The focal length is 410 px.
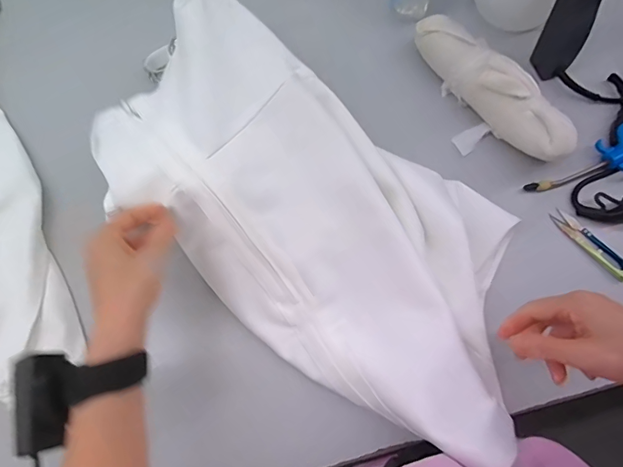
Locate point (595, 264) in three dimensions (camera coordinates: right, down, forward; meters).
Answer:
(0.328, 0.036, 0.481)

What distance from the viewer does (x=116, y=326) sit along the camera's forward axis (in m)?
0.293

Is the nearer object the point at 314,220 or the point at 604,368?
the point at 604,368

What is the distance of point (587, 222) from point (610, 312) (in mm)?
213

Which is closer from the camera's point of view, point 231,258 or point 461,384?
point 461,384

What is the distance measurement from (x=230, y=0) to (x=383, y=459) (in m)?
0.499

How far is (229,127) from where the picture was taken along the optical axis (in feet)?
1.383

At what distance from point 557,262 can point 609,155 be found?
0.494ft

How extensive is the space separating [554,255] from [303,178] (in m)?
0.318

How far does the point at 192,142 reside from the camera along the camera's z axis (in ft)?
1.360

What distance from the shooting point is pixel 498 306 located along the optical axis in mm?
520

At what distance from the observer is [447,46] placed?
0.511m

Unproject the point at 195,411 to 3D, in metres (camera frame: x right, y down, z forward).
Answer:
(-0.125, 0.191, 0.431)

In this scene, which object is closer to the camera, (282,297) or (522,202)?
(282,297)

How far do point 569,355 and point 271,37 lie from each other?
0.409 m

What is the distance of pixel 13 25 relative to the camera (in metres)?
0.606

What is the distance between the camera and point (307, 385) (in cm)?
45.4

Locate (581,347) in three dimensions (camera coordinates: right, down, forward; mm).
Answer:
(210, 89, 323)

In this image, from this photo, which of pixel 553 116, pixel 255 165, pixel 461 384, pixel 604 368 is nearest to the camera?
pixel 604 368

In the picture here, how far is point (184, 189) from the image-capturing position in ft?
1.328

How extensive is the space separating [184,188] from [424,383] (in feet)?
0.973

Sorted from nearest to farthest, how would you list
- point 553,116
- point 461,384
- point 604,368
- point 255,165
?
1. point 604,368
2. point 461,384
3. point 255,165
4. point 553,116

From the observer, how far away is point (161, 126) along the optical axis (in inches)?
16.78
